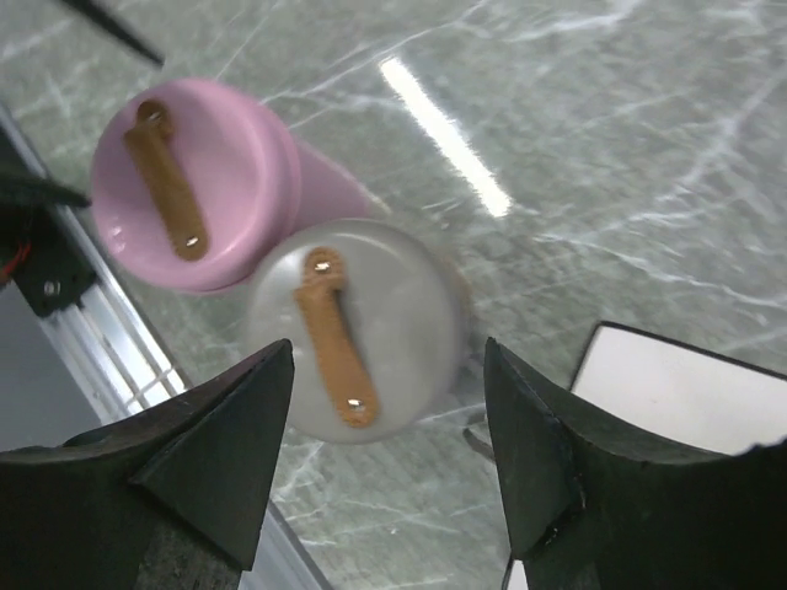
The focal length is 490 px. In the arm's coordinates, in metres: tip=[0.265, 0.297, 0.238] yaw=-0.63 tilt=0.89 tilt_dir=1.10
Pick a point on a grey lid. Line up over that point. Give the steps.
Grey lid: at (400, 301)
Where the gripper would land: (420, 334)
Offset right in the picture: about -0.009 m
Offset up in the picture: about 0.014 m
Picture right, in the arm's axes = (cos(yaw), sin(yaw)) = (cos(-0.63), sin(-0.63)) = (0.808, -0.589)
Picture up, in the arm's axes = (-sin(yaw), cos(yaw)) = (0.589, 0.808)
Move = offset right * picture right + offset up * picture up = -0.009 * (0.808, -0.589) + 0.014 * (0.589, 0.808) = (0.001, 0.017) m
Goal = tip + move = (0.265, 0.297) + (0.001, 0.017) = (0.266, 0.314) m
Distance to move = sqrt(0.001^2 + 0.017^2) = 0.017 m
Lined up already (within 0.02 m)? 0.017 < 0.02, so yes
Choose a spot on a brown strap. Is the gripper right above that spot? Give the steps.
Brown strap: at (145, 138)
Where the gripper would land: (420, 334)
Offset right in the picture: about -0.128 m
Offset up in the picture: about 0.091 m
Picture right, in the arm's axes = (cos(yaw), sin(yaw)) = (cos(-0.63), sin(-0.63)) = (0.808, -0.589)
Picture up, in the arm's axes = (-sin(yaw), cos(yaw)) = (0.589, 0.808)
Move = offset right * picture right + offset up * picture up = -0.128 * (0.808, -0.589) + 0.091 * (0.589, 0.808) = (-0.050, 0.149) m
Goal = tip + move = (0.265, 0.297) + (-0.050, 0.149) = (0.215, 0.446) m
Distance to move = sqrt((-0.050)^2 + 0.149^2) = 0.157 m
Lined up (within 0.02 m)? 0.157 >= 0.02, so no
